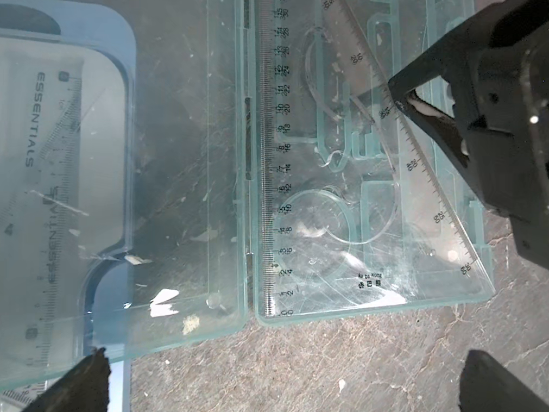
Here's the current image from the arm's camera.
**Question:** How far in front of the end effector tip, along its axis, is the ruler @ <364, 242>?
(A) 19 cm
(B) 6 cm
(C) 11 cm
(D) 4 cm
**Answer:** (C) 11 cm

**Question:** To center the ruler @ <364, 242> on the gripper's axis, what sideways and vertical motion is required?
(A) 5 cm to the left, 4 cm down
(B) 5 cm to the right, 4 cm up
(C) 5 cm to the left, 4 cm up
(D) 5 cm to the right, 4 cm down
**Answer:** (D) 5 cm to the right, 4 cm down

